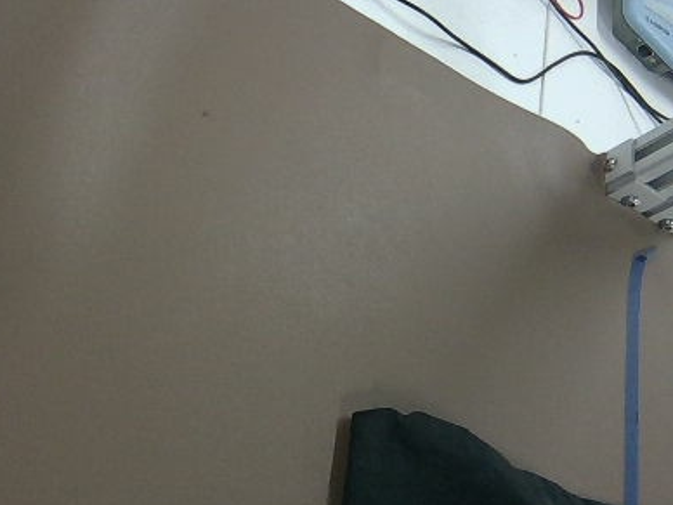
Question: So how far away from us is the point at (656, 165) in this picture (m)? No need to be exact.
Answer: 0.48 meters

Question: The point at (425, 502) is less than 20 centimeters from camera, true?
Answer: no

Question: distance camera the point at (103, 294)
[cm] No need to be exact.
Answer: 32 centimeters

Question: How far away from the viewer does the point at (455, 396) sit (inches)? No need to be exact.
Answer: 15 inches

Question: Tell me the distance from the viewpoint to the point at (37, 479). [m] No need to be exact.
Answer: 0.28 meters

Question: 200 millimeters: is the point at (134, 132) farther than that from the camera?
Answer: yes

